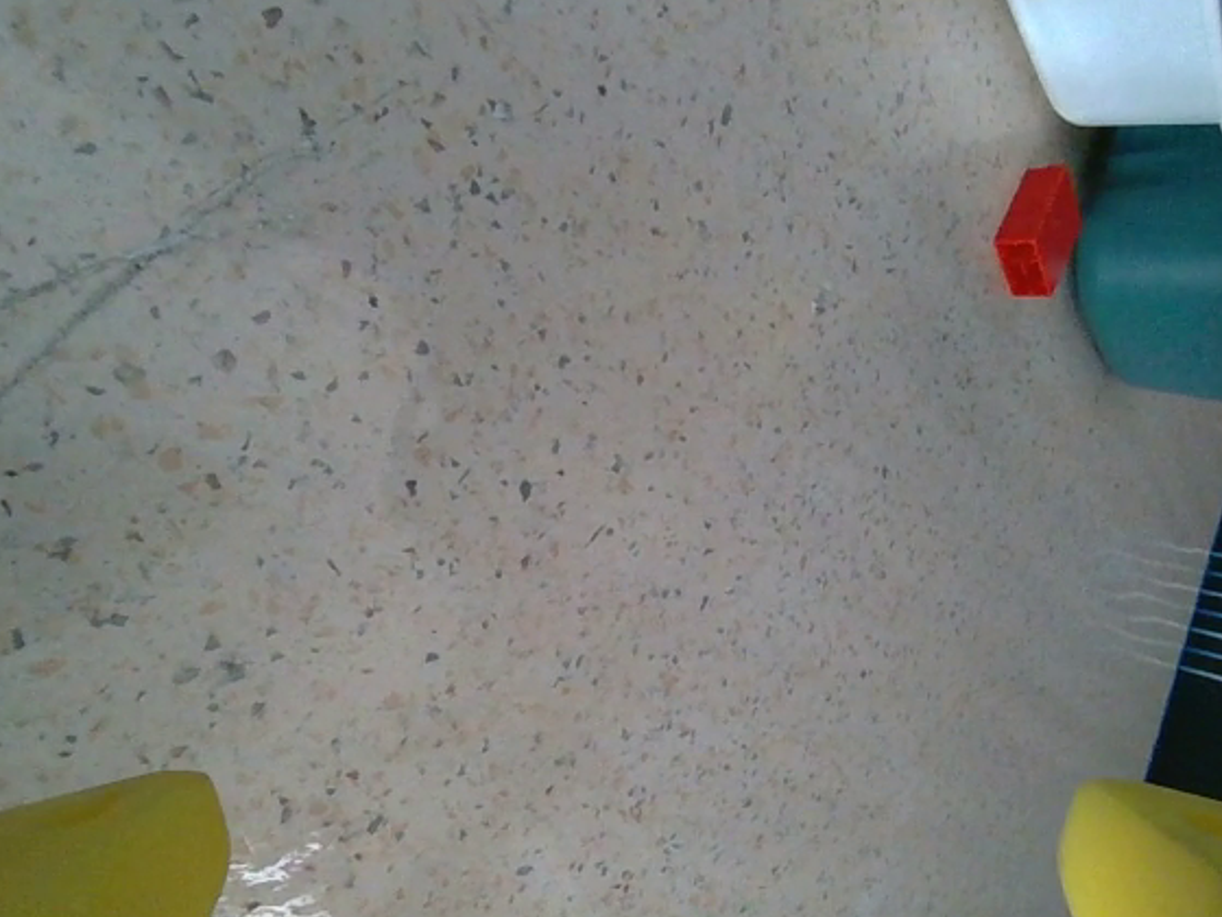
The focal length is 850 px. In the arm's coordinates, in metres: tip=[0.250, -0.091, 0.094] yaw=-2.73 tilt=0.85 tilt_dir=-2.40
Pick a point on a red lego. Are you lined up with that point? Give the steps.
Red lego: at (1035, 230)
Where the gripper would land if it went straight down: (292, 627)
Error right in the image ~ 0.283 m
Error up in the image ~ 0.085 m
Image right, in the arm's axes = (cos(yaw), sin(yaw)) = (cos(-2.73), sin(-2.73)) = (-0.916, -0.400)
Image up, in the arm's axes = (-sin(yaw), cos(yaw)) = (0.400, -0.916)
Move = error right * image right + error up * image up = 0.283 * (-0.916, -0.400) + 0.085 * (0.400, -0.916) = (-0.225, -0.191) m
Target = tip + move = (0.250, -0.091) + (-0.225, -0.191) = (0.025, -0.282) m
Length of the move = sqrt((-0.225)**2 + (-0.191)**2) = 0.295 m
Lined up (within 0.02 m)? 0.295 >= 0.02, so no
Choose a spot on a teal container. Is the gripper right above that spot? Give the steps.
Teal container: at (1175, 313)
Where the gripper would land if it went straight down: (292, 627)
Error right in the image ~ 0.355 m
Error up in the image ~ 0.056 m
Image right, in the arm's axes = (cos(yaw), sin(yaw)) = (cos(-2.73), sin(-2.73)) = (-0.916, -0.400)
Image up, in the arm's axes = (-sin(yaw), cos(yaw)) = (0.400, -0.916)
Move = error right * image right + error up * image up = 0.355 * (-0.916, -0.400) + 0.056 * (0.400, -0.916) = (-0.303, -0.193) m
Target = tip + move = (0.250, -0.091) + (-0.303, -0.193) = (-0.053, -0.284) m
Length of the move = sqrt((-0.303)**2 + (-0.193)**2) = 0.359 m
Lined up (within 0.02 m)? 0.359 >= 0.02, so no
